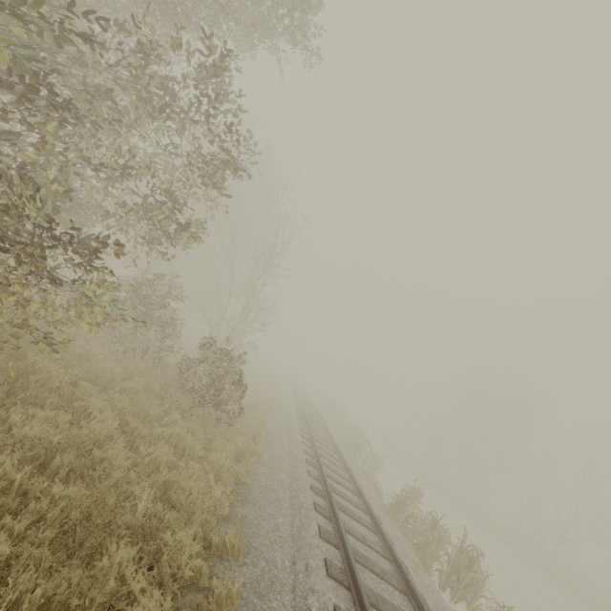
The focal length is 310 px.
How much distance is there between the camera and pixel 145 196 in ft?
20.6

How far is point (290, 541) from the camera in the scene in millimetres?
5473

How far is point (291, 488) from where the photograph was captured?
759cm

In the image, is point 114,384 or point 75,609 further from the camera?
point 114,384

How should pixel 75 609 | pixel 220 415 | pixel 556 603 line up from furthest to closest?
pixel 556 603, pixel 220 415, pixel 75 609

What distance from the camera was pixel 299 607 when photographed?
161 inches

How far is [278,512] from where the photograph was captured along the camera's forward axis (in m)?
6.17

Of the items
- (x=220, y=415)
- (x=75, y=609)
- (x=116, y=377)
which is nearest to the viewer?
(x=75, y=609)

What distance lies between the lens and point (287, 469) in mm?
8758

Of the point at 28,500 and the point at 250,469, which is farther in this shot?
the point at 250,469

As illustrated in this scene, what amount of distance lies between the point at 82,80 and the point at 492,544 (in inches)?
1283

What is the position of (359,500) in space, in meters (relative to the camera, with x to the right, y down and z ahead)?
(1.70, 6.14, 9.60)

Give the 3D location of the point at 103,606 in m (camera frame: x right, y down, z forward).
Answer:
(-2.02, 3.01, 3.05)

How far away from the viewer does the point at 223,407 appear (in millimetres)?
9633

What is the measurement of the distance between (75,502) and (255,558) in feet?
8.48

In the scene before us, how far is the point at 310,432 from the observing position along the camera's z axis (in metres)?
13.5

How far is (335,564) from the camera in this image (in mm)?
5246

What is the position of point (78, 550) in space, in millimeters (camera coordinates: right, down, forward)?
(-2627, 2837, 3539)

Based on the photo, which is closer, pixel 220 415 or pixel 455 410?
pixel 220 415
